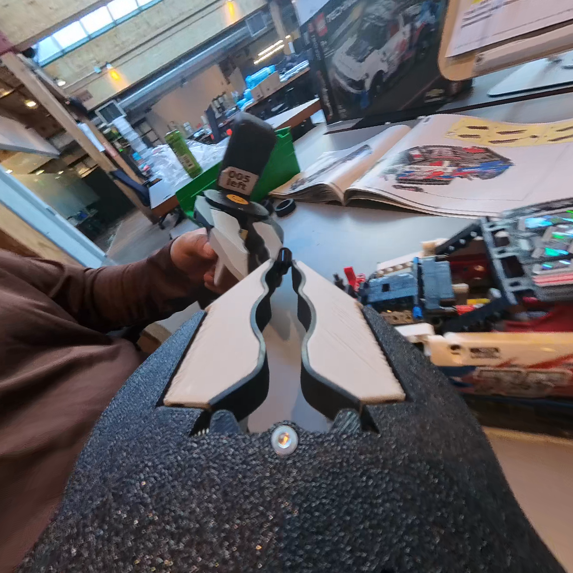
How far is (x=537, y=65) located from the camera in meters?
0.42

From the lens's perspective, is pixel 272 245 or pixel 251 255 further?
pixel 251 255

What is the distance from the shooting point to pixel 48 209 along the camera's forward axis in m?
3.75

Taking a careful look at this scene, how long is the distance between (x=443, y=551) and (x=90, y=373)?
34.0 centimetres

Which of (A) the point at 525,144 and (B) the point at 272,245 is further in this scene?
(A) the point at 525,144

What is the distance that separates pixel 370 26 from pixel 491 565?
2.665 ft

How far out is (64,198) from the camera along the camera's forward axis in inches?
194.89

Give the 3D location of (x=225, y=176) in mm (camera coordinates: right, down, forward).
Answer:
(-68, -123, 269)

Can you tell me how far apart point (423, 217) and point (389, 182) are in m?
0.07

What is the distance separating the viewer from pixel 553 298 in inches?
4.12

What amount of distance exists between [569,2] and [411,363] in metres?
0.51

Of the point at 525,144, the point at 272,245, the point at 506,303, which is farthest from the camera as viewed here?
the point at 525,144

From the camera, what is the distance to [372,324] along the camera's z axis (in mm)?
89

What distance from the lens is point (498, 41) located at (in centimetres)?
34.2

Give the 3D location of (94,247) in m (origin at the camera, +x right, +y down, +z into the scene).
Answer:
(-3.301, -0.670, 4.133)

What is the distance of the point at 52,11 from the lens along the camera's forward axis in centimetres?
341.2

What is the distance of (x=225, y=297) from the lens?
0.334ft
